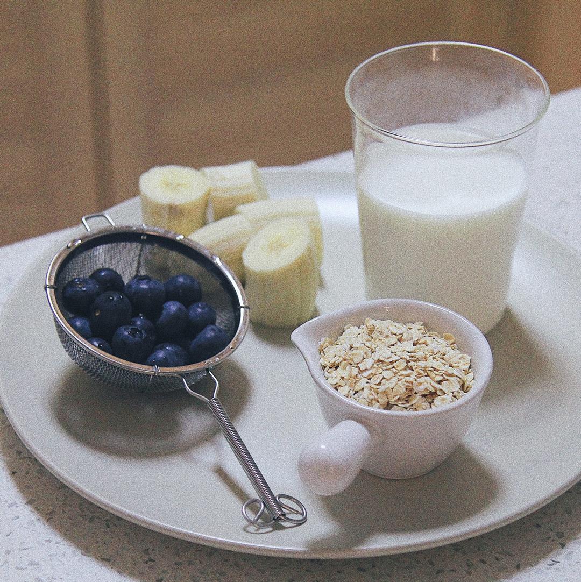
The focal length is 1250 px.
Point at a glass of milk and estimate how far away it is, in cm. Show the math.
Location: (443, 172)
Edge pixels: (443, 305), (445, 42)
Size in pixels = √((445 − 443)² + (305 − 42)²) = 263 px
True size ≈ 10.1 cm
Depth = focal length × true size / size in pixels = 1250 × 10.1 / 263 = 48.0 cm
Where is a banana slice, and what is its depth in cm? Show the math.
Location: (282, 274)
Edge pixels: (279, 326), (284, 218)
Size in pixels = √((284 − 279)² + (326 − 218)²) = 108 px
True size ≈ 4.4 cm
Depth = focal length × true size / size in pixels = 1250 × 4.4 / 108 = 50.9 cm
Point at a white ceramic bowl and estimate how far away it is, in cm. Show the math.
Location: (381, 426)
Edge pixels: (314, 491), (458, 314)
Size in pixels = √((458 − 314)² + (491 − 314)²) = 228 px
True size ≈ 7.5 cm
Depth = focal length × true size / size in pixels = 1250 × 7.5 / 228 = 41.1 cm
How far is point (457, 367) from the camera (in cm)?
42.6
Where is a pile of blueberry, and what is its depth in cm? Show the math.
Location: (145, 318)
Edge pixels: (62, 297), (228, 338)
Size in pixels = √((228 − 62)² + (338 − 297)²) = 171 px
True size ≈ 6.4 cm
Depth = focal length × true size / size in pixels = 1250 × 6.4 / 171 = 46.8 cm
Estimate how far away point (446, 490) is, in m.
0.418
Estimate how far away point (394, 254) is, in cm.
48.1
